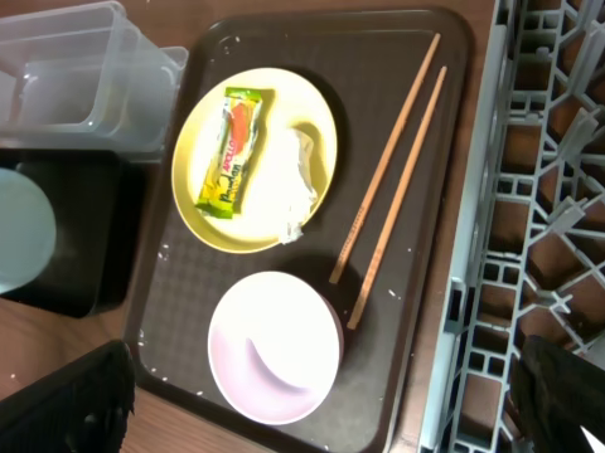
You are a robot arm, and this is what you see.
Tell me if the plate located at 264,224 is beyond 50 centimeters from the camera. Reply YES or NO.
NO

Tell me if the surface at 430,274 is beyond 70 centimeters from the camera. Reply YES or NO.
NO

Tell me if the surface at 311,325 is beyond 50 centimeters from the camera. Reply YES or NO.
NO

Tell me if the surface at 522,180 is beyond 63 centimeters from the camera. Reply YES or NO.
NO

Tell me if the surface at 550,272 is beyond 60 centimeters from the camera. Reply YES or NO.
NO

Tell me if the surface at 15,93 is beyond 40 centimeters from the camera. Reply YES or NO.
YES

